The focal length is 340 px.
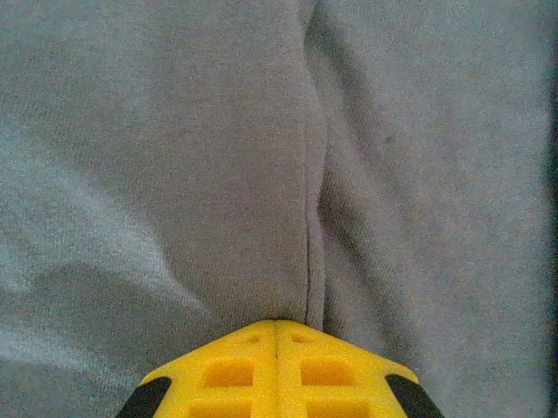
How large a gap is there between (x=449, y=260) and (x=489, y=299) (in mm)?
19

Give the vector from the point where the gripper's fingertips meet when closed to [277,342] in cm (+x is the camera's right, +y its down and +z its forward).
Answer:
(0.0, -0.6, -1.7)

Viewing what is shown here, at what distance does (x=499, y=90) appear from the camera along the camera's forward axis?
11.1 centimetres

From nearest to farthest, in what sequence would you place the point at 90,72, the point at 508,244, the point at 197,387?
the point at 197,387
the point at 90,72
the point at 508,244

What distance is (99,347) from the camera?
0.089 metres

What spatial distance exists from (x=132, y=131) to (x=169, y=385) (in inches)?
2.41

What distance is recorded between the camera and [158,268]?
8.9 centimetres

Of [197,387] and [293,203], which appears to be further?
[293,203]

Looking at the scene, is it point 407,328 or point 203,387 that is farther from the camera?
point 407,328

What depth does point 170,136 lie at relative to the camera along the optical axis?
0.293ft

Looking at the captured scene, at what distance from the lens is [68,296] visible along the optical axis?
0.087 metres

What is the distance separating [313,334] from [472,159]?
3.00 inches

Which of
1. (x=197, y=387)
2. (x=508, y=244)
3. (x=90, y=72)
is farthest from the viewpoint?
(x=508, y=244)

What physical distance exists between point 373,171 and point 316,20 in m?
0.048

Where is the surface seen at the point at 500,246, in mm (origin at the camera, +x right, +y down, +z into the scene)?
(73, 12, 109)

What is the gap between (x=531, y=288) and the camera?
0.109 m

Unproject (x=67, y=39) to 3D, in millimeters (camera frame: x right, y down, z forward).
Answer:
(-53, -44, 87)

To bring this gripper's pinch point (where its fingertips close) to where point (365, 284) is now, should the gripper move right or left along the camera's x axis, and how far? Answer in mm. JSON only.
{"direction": "right", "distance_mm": 26}

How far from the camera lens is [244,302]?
90 mm

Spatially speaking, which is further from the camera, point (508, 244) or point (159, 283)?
point (508, 244)

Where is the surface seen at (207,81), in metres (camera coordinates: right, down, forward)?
(-0.018, -0.034, 0.091)

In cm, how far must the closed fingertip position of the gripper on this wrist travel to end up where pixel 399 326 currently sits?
3.7

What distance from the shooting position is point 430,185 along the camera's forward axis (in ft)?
0.344

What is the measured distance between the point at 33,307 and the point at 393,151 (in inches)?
4.22

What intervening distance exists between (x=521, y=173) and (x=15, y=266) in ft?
0.493

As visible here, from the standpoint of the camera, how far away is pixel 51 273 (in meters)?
0.087
